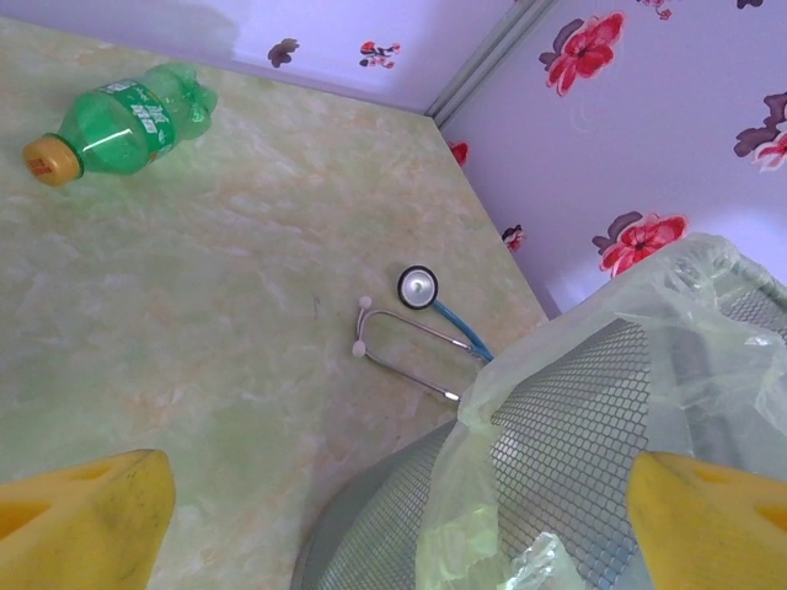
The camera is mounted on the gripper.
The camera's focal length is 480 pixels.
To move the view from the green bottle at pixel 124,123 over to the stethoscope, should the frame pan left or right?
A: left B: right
B
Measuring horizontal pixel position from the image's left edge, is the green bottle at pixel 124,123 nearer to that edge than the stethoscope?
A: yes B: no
A
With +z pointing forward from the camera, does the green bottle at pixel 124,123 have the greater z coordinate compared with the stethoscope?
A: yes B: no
B
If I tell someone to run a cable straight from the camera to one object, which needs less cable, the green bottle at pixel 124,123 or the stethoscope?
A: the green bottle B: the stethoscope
A
